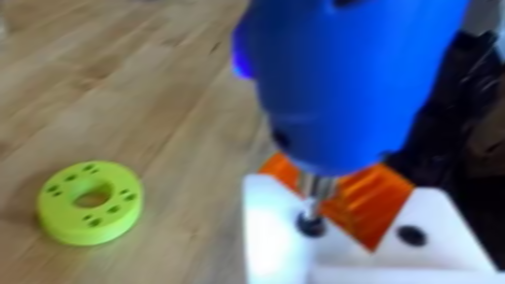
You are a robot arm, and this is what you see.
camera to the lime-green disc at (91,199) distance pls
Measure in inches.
The lime-green disc at (91,199) lies at roughly 13.9 inches from the camera.
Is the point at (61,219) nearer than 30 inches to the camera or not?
yes
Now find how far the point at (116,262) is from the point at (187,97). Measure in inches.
The point at (187,97) and the point at (116,262) sit about 10.4 inches from each other.
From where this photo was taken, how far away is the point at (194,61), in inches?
The point at (194,61) is at a depth of 23.8 inches.
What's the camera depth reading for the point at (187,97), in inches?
In camera coordinates, the point at (187,97) has a depth of 20.6 inches.
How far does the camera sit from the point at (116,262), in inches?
From where the picture was taken, the point at (116,262) is about 12.3 inches away.
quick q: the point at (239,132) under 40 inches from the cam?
yes
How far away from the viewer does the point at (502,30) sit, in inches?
The camera is separated from the point at (502,30) by 15.5 inches.
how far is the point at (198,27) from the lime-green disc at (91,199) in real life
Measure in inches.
In the real scene, the lime-green disc at (91,199) and the point at (198,27) are separated by 17.8 inches, point to point.
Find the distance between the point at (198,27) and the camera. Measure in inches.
From where the picture was taken, the point at (198,27) is about 28.2 inches away.
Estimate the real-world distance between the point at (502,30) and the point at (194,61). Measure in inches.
Taking depth into account, the point at (502,30) and the point at (194,61) are 15.5 inches apart.
